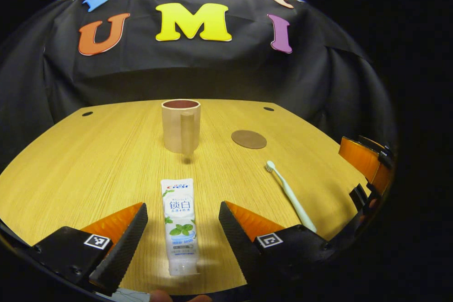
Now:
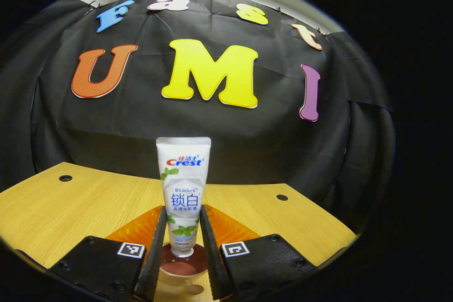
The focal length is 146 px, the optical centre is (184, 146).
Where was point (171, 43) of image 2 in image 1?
[157, 7]
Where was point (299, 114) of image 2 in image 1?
[271, 45]
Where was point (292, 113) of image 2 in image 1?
[264, 44]
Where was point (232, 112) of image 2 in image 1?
[213, 44]
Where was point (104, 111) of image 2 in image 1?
[112, 59]
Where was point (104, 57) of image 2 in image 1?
[102, 26]
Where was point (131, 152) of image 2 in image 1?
[139, 83]
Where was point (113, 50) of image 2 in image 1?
[109, 19]
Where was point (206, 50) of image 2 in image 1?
[185, 8]
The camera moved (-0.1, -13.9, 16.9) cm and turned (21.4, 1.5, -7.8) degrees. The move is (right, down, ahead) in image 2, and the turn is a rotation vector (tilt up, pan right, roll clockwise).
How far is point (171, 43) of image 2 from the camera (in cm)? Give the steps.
Same point in image 1: (157, 7)
Lens distortion: too large to triangulate
Depth ≈ 42.0 cm
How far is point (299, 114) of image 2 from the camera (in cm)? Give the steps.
Same point in image 1: (271, 45)
Lens distortion: too large to triangulate
Depth ≈ 45.2 cm
